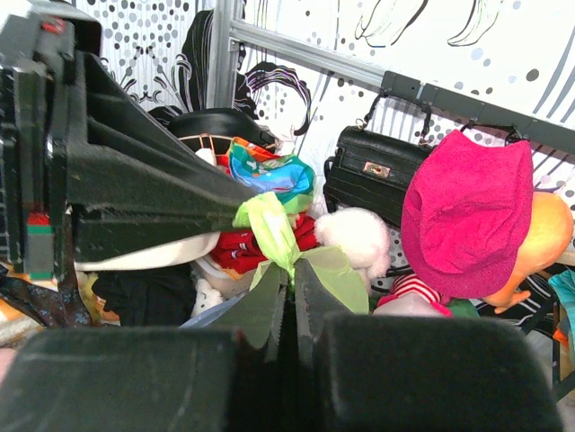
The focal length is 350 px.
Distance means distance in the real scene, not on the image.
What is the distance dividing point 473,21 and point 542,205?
0.909 feet

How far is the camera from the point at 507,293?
54.2 centimetres

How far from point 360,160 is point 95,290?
0.490 metres

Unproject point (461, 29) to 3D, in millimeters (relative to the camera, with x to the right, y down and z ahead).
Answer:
(253, -280, 505)

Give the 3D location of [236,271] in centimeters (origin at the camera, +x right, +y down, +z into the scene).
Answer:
(-8.6, 8.3, 57.6)

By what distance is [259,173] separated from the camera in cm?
69.9

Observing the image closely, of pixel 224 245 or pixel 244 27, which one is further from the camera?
pixel 244 27

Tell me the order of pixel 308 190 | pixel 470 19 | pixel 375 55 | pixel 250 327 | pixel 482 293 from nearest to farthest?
pixel 250 327, pixel 470 19, pixel 482 293, pixel 375 55, pixel 308 190

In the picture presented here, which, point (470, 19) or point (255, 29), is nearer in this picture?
point (470, 19)

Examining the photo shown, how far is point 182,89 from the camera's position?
751mm

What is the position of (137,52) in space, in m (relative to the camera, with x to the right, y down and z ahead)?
(-0.276, -0.305, 0.628)

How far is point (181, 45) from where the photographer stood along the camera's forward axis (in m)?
0.694

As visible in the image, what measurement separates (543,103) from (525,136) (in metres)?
0.073

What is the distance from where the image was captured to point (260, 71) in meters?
0.742

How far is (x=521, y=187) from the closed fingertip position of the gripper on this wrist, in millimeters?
408

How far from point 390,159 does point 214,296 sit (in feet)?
1.231

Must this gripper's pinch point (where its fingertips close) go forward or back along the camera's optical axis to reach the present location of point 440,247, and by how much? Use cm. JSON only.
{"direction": "forward", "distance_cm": 35.2}

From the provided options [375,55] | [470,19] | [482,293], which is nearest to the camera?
[470,19]

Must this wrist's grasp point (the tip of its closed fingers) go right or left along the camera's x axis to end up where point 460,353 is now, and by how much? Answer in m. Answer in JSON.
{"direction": "right", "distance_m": 0.016}

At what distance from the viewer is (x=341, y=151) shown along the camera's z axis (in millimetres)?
613

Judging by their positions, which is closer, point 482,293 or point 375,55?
point 482,293

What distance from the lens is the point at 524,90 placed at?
1.606ft

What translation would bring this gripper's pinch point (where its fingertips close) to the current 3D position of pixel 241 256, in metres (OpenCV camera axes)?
(-0.078, 0.041, 0.425)

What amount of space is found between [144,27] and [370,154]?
45.9 centimetres

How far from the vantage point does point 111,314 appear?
55.5 cm

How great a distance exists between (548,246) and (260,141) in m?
0.512

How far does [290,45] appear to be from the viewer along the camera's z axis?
0.662m
